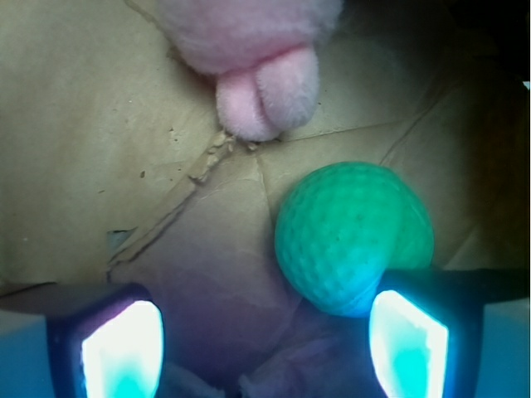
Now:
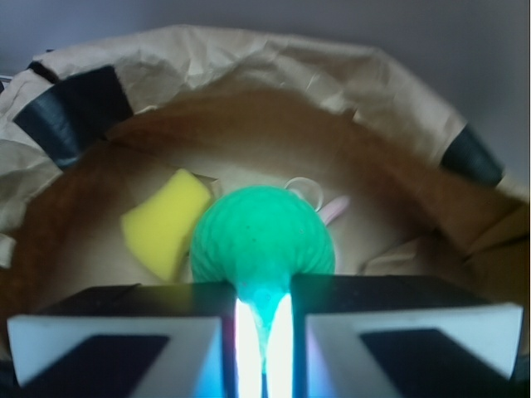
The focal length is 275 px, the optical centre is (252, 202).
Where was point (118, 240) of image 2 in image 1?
out of view
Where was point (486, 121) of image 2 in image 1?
out of view
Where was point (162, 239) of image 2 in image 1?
out of view
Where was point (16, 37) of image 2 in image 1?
out of view
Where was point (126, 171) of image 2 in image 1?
out of view
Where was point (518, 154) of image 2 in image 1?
out of view
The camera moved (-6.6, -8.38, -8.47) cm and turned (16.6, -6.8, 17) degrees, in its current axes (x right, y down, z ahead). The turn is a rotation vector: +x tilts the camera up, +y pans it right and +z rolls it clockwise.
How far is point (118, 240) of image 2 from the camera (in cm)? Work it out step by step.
Match in image 1: out of view, so can't triangulate
Estimated depth ≈ 18.3 cm
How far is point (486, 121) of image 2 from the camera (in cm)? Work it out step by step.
Match in image 1: out of view, so can't triangulate
Estimated depth ≈ 20.6 cm
